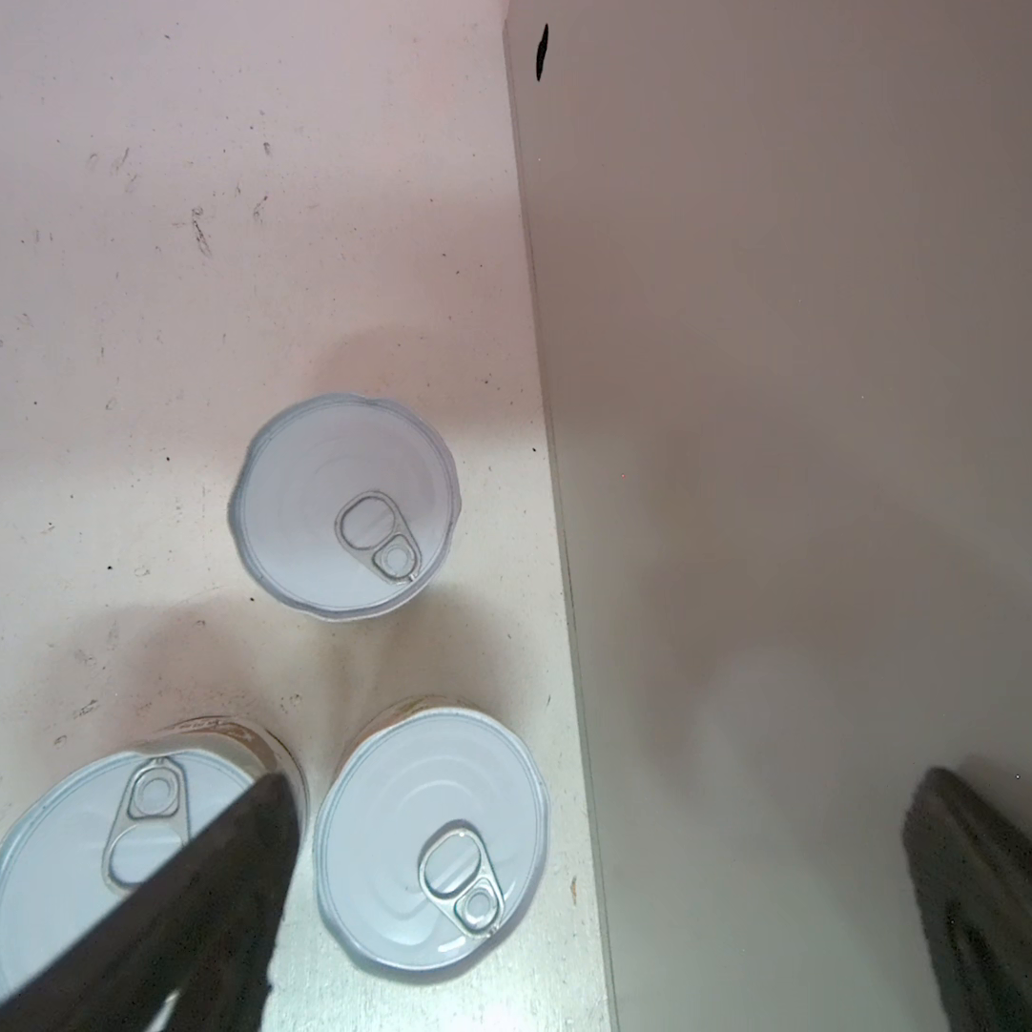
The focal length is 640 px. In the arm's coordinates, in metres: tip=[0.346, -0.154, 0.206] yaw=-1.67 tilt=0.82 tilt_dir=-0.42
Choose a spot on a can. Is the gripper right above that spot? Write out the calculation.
Can: at (432, 827)
Where the gripper would land: (466, 732)
Gap right in the image: about -0.009 m
Gap up in the image: about -0.026 m
Image right, in the arm's axes = (cos(yaw), sin(yaw)) = (cos(-1.67), sin(-1.67)) = (-0.099, -0.995)
Image up, in the arm's axes = (-sin(yaw), cos(yaw)) = (0.995, -0.099)
Move = gap right * image right + gap up * image up = -0.009 * (-0.099, -0.995) + (-0.026) * (0.995, -0.099) = (-0.025, 0.012) m
Goal = tip + move = (0.346, -0.154) + (-0.025, 0.012) = (0.321, -0.142) m
Distance to move = sqrt((-0.025)^2 + 0.012^2) = 0.028 m
Lined up (within 0.02 m)? 0.028 >= 0.02, so no
